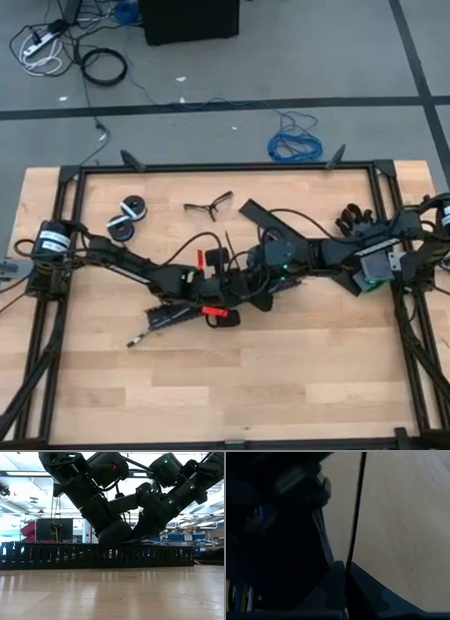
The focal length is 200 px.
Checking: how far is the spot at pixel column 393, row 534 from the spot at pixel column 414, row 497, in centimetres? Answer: The distance of the spot at pixel column 393, row 534 from the spot at pixel column 414, row 497 is about 4.8 centimetres.
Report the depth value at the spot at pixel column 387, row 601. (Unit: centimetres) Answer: The spot at pixel column 387, row 601 appears at a camera distance of 6.5 centimetres.
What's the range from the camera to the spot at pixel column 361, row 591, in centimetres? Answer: The camera sees the spot at pixel column 361, row 591 at a depth of 7.2 centimetres.
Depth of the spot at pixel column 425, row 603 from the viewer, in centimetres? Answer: The distance between the lens and the spot at pixel column 425, row 603 is 15.0 centimetres.
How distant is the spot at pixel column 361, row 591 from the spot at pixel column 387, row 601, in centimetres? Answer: The Euclidean distance from the spot at pixel column 387, row 601 to the spot at pixel column 361, row 591 measures 1.0 centimetres.
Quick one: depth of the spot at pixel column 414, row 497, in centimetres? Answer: In camera coordinates, the spot at pixel column 414, row 497 has a depth of 20.1 centimetres.
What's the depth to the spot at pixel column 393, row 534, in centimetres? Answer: As far as I can tell, the spot at pixel column 393, row 534 is 18.2 centimetres from the camera.
